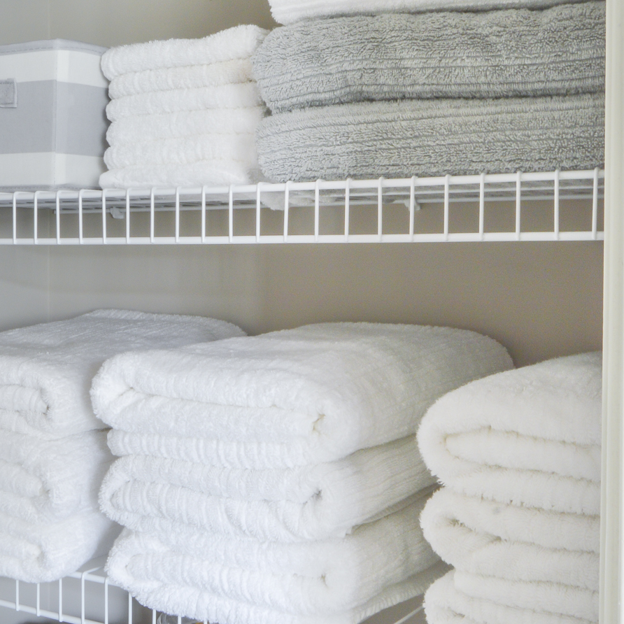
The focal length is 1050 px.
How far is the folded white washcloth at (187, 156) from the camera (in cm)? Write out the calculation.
Edges: (106, 164), (256, 155)
True size ≈ 14.2 cm
Size in the image = √((256 - 106)² + (164 - 155)²) = 150 px
Distance = focal length × true size / size in the image = 1050 × 14.2 / 150 = 99.4 cm
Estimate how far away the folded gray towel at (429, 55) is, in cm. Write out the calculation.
Edges: (254, 69), (605, 44)
True size ≈ 27.7 cm
Size in the image = √((605 - 254)² + (69 - 44)²) = 352 px
Distance = focal length × true size / size in the image = 1050 × 27.7 / 352 = 82.6 cm
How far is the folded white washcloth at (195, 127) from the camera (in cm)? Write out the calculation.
Edges: (107, 133), (263, 117)
True size ≈ 14.8 cm
Size in the image = √((263 - 107)² + (133 - 117)²) = 157 px
Distance = focal length × true size / size in the image = 1050 × 14.8 / 157 = 99.0 cm
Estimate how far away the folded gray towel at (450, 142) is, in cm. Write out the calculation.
Edges: (256, 144), (603, 131)
True size ≈ 27.4 cm
Size in the image = √((603 - 256)² + (144 - 131)²) = 347 px
Distance = focal length × true size / size in the image = 1050 × 27.4 / 347 = 82.9 cm
